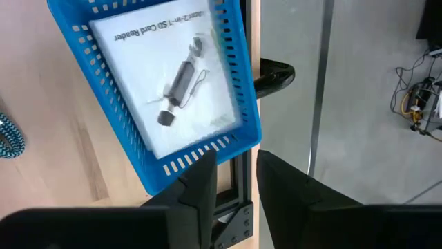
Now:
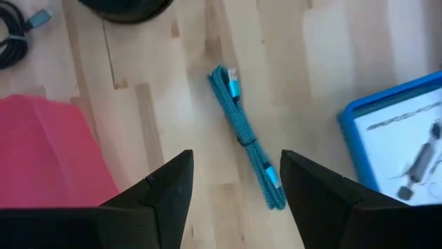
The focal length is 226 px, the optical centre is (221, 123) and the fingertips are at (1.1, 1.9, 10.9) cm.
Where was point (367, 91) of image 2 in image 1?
out of view
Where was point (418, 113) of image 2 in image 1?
[178, 23]
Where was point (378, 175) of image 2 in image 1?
[136, 99]
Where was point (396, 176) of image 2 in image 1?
[156, 100]
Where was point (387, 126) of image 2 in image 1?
[142, 36]
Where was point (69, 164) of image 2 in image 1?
out of view
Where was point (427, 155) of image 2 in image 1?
[187, 75]
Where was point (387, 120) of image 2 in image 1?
[141, 28]
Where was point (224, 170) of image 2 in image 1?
out of view
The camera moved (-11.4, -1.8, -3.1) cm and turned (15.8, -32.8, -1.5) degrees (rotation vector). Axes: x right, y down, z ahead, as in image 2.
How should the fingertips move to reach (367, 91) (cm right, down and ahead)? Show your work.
In image 1: out of view, so can't triangulate
Depth by eye ~ 23.9 cm
Right of the camera ~ 15.7 cm
Down from the camera ~ -3.3 cm
From the fingertips = (right, down, depth) - fingertips = (15.7, -3.3, 23.9) - (1.1, 1.9, 10.9) = (14.6, -5.2, 13.0) cm
Between the fingers? no
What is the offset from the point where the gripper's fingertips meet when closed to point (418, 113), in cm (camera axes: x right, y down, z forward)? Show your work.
In image 1: (178, 23)
Lens distortion: small
Without the rotation = (178, 23) rotated by (-15.8, 32.8, 1.5) degrees = (313, 89)
Disparity in x = 313 - 418 = -105 px
Pixels from centre = 313 - 221 = 92 px
Depth = (focal length * move right - pixels from centre * move ahead) / disparity = (226 * (-11.4) - 92 * (-3.1)) / (-105) = (-2576.4 - (-285.2)) / (-105) = -2291.2 / (-105) = 21.8 cm
Right of the camera ~ 19.3 cm
Down from the camera ~ -0.9 cm
From the fingertips = (right, down, depth) - fingertips = (19.3, -0.9, 21.8) - (1.1, 1.9, 10.9) = (18.2, -2.8, 10.9) cm
Between the fingers? no
